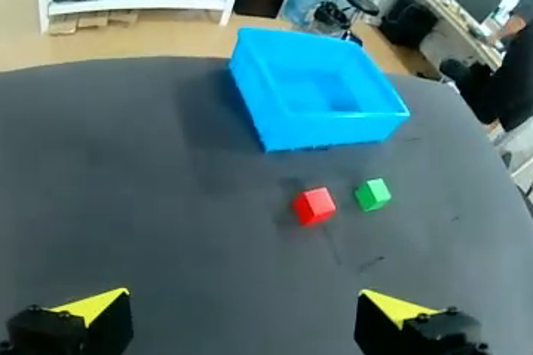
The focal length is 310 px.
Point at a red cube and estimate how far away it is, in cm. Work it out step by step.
Position in the image: (315, 205)
Opposite edges: (296, 213), (332, 199)
Size in the image = sqrt((332 - 296)**2 + (213 - 199)**2) = 39 px
Actual size ~ 4.2 cm
Depth = focal length * actual size / size in the image = 310 * 4.2 / 39 = 33.4 cm
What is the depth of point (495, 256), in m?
0.421
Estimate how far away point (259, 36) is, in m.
0.396
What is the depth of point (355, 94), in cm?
49.0
